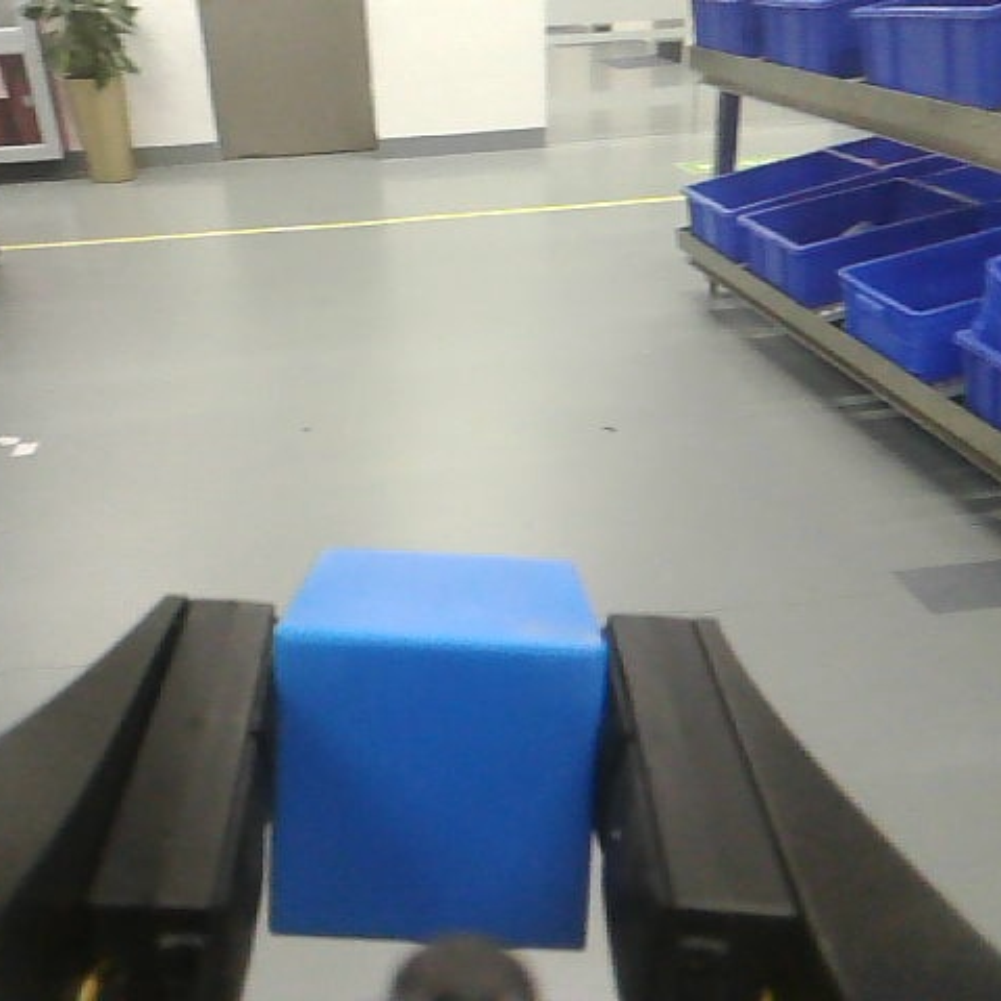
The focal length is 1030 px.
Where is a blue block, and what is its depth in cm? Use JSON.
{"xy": [441, 678], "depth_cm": 10.7}
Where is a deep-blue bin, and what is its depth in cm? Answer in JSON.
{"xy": [835, 217], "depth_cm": 266.0}
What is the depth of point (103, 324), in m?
3.291
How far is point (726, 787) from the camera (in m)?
0.090
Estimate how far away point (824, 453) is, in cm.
224.7
